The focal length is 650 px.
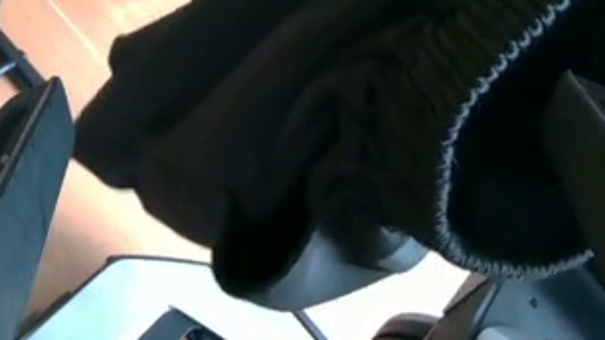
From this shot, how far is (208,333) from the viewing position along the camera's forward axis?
0.969 meters

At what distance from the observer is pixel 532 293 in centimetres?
41.5

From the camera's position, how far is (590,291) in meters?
0.423

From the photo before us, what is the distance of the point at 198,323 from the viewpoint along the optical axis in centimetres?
94.5

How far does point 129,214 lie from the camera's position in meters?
1.187

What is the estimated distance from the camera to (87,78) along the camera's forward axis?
1.219 metres
